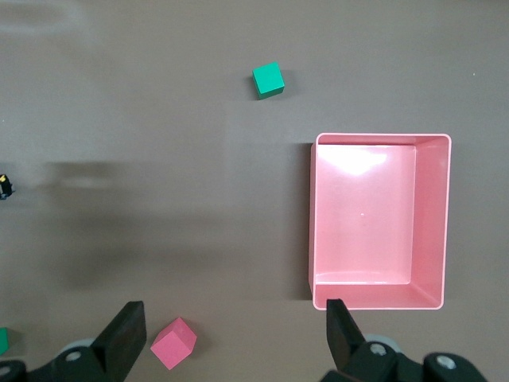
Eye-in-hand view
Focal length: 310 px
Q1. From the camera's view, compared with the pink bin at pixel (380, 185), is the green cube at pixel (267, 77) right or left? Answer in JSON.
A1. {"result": "left"}

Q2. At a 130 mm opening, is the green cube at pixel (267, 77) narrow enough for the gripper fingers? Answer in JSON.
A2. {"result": true}

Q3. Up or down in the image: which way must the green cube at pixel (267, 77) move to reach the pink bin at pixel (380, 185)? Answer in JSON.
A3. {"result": "down"}

